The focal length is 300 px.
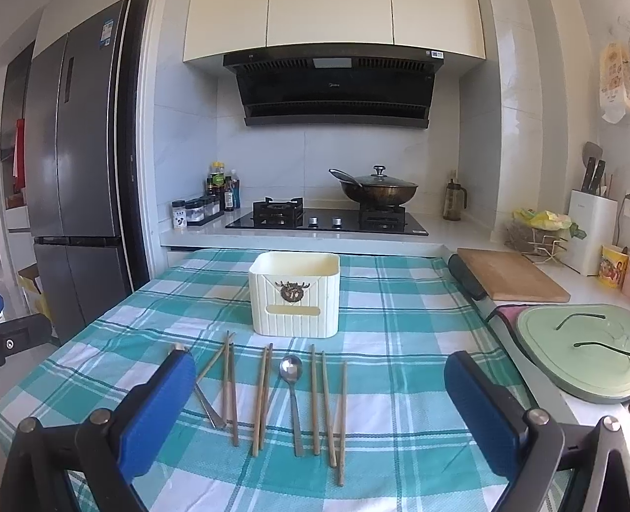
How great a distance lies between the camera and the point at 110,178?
94.3 cm

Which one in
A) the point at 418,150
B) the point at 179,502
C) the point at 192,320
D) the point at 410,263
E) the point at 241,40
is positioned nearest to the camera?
the point at 179,502

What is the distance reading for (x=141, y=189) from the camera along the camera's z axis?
935 mm

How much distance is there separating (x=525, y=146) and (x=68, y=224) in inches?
76.11

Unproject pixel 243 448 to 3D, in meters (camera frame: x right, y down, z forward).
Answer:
(-0.087, 0.229, 0.301)

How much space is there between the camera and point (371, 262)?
0.91 metres

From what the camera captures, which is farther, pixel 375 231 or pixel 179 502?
pixel 375 231

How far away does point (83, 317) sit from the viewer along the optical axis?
1.20m

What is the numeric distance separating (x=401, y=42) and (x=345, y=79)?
314 mm

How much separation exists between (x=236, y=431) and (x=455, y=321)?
0.47 meters

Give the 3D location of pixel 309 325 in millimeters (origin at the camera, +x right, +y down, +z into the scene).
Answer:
(-10, 124, 531)

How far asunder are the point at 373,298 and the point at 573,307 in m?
0.46

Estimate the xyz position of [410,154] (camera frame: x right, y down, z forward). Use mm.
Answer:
(470, -503, 1386)

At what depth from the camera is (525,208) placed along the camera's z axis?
3.010 ft

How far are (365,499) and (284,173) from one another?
1446 millimetres

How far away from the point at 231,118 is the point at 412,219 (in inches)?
41.13

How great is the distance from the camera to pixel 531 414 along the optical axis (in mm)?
61

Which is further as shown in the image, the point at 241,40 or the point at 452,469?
the point at 241,40

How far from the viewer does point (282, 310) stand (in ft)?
1.72

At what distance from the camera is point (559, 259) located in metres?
0.73

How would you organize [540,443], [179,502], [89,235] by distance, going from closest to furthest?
[540,443] < [179,502] < [89,235]

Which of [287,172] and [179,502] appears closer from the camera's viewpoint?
[179,502]

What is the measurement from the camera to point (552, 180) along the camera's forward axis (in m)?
0.80
